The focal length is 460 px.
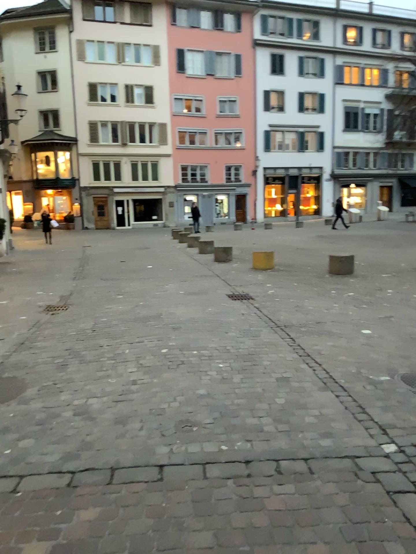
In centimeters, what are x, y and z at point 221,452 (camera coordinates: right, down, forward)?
(8, 102, 257)

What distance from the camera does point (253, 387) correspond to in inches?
138

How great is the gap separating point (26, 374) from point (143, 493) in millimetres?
2235

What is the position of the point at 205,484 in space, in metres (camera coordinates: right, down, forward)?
(-0.01, 1.06, 2.26)

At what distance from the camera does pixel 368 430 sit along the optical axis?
2.79 metres

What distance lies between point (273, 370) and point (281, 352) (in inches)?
19.2

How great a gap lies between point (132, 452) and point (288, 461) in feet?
2.87

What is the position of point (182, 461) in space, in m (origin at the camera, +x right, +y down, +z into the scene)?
(-0.14, 1.04, 2.49)

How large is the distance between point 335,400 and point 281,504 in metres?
1.28

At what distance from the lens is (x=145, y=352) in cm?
444

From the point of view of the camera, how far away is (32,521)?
203 cm

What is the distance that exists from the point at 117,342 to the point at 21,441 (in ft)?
6.73

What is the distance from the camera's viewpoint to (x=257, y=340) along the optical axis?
15.6ft

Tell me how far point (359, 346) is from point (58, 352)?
2.98m

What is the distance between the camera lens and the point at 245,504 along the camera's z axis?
2100mm

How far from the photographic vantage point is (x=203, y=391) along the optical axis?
344cm

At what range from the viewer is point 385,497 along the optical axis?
7.00 feet

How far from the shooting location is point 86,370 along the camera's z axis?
4.03m
